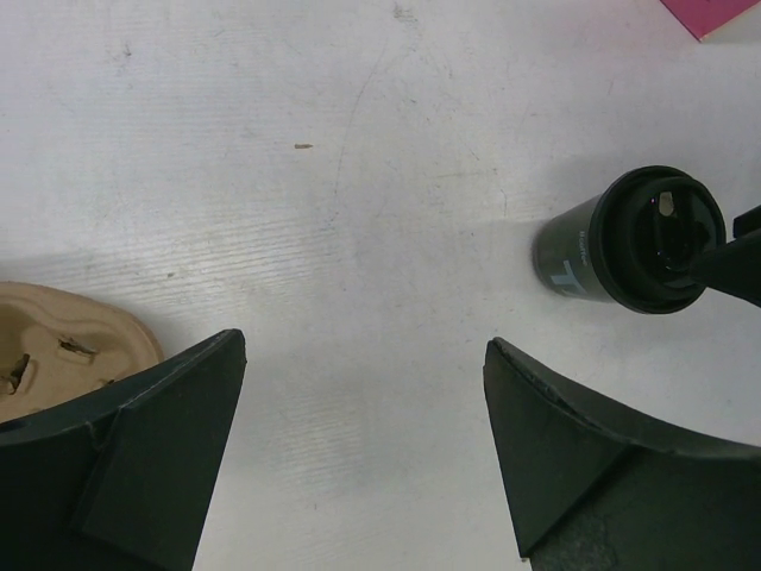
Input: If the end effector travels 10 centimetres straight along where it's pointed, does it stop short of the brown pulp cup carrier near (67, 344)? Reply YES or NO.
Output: NO
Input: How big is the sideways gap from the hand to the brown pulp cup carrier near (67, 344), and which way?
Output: Left by 17.1 centimetres
